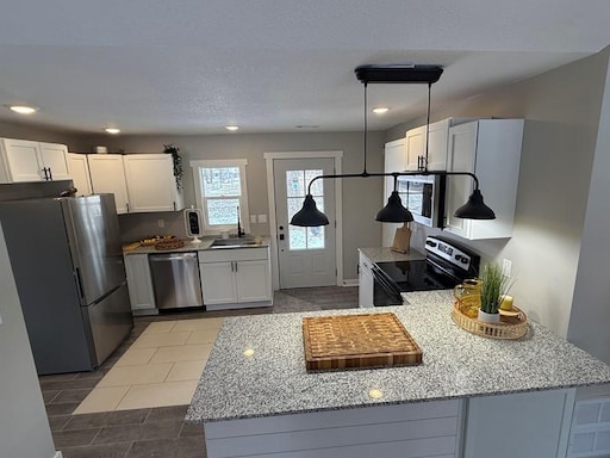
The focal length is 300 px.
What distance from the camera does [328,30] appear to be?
3.89 ft

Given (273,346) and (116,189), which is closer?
(273,346)

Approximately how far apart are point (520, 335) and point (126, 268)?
4.08 m

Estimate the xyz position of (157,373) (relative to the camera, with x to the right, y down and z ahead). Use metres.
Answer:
(-1.37, 1.36, 2.88)

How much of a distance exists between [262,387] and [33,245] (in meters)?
2.57

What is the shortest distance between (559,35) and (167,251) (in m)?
4.02

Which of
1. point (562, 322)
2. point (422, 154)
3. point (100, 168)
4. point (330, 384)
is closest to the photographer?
point (330, 384)

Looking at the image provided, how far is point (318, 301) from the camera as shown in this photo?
4.29 m

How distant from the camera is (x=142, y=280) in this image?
155 inches

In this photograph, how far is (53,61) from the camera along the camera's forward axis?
1.40 metres

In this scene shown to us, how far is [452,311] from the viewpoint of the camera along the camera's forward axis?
6.28 ft

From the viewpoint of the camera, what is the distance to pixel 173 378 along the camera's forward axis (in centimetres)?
281

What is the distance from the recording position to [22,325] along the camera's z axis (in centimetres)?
182

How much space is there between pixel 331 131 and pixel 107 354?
12.4ft

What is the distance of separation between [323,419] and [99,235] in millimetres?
2843

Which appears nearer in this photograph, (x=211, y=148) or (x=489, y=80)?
(x=489, y=80)

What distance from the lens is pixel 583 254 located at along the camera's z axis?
152 cm

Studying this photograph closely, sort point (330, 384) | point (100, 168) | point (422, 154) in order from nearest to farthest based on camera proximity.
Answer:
point (330, 384) → point (422, 154) → point (100, 168)

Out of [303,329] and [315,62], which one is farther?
[303,329]

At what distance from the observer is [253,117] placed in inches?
115

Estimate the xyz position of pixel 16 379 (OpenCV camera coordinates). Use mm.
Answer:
(-1623, 848, 1751)

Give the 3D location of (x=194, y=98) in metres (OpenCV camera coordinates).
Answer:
(-0.76, -0.90, 2.11)

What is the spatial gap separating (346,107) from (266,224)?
2.41 meters
